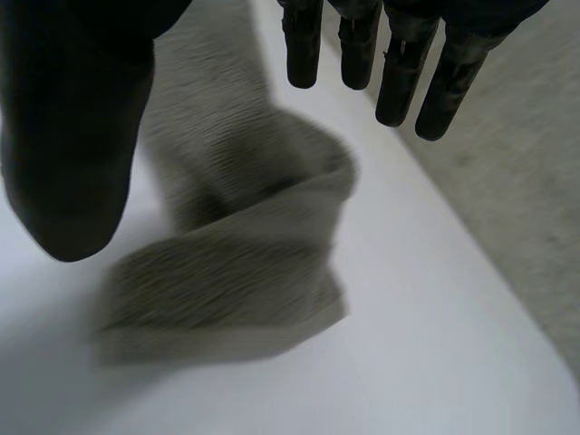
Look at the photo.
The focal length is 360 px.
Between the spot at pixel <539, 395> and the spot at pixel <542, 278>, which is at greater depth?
spot at pixel <542, 278>

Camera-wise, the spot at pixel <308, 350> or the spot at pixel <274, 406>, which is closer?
spot at pixel <274, 406>

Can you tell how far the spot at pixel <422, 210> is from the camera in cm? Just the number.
60.0

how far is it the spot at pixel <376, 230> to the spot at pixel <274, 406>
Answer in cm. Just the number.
28.2

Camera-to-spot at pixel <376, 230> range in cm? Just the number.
45.9

